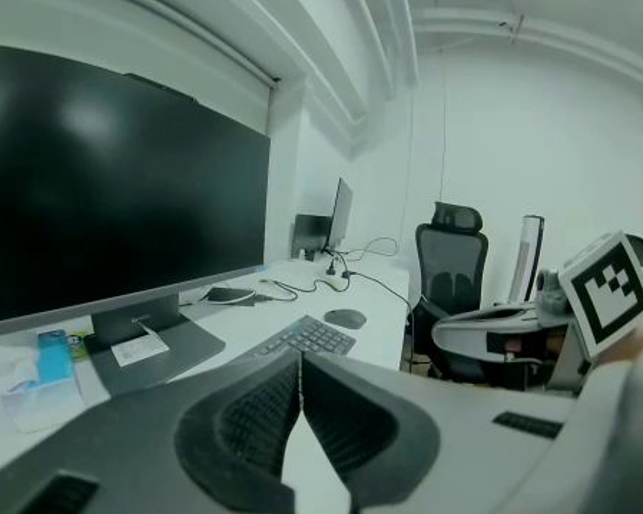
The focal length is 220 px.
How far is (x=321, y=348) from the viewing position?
0.400 m

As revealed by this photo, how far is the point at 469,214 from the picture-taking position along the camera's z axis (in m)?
1.240

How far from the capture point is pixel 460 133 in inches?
67.09

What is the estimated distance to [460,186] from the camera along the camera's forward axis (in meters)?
1.770

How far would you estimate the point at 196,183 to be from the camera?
1.018 ft

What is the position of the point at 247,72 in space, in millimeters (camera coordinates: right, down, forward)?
(-355, -941, 845)

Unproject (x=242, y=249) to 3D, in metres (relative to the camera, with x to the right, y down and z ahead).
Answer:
(-0.166, -0.015, 0.438)

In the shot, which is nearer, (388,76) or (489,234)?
(388,76)

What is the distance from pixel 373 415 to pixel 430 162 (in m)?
2.203

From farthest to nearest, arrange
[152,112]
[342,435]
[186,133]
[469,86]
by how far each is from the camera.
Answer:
[469,86] > [186,133] > [152,112] > [342,435]

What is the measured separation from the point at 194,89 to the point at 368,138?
1632mm

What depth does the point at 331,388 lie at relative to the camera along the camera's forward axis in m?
0.084

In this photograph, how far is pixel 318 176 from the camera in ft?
4.388

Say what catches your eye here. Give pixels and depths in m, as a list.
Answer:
- mouse (345, 317): 0.544 m
- keyboard (305, 338): 0.417 m

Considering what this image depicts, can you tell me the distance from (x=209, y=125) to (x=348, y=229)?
1.797 m

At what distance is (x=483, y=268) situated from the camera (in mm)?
1242

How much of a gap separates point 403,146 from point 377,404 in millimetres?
2203

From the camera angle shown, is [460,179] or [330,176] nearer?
[330,176]
